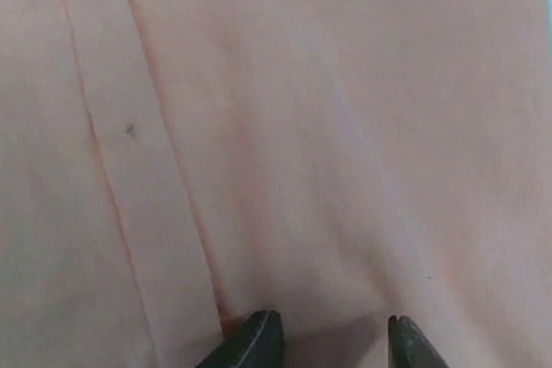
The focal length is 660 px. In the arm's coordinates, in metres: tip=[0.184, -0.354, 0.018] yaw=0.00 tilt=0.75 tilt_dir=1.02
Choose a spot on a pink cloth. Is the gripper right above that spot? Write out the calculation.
Pink cloth: at (173, 71)
Spot straight below the gripper: (325, 322)
Gap right in the picture: about -0.031 m
Gap up in the picture: about 0.056 m
Picture right, in the arm's axes = (cos(yaw), sin(yaw)) = (cos(0.00), sin(0.00)) = (1.000, 0.000)
Picture up, in the arm's axes = (-sin(yaw), cos(yaw)) = (0.000, 1.000)
Move = gap right * picture right + gap up * picture up = -0.031 * (1.000, 0.000) + 0.056 * (0.000, 1.000) = (-0.031, 0.056) m
Goal = tip + move = (0.184, -0.354) + (-0.031, 0.056) = (0.153, -0.298) m
Distance to move = sqrt((-0.031)^2 + 0.056^2) = 0.064 m
Lined up (within 0.02 m)? 0.064 >= 0.02, so no
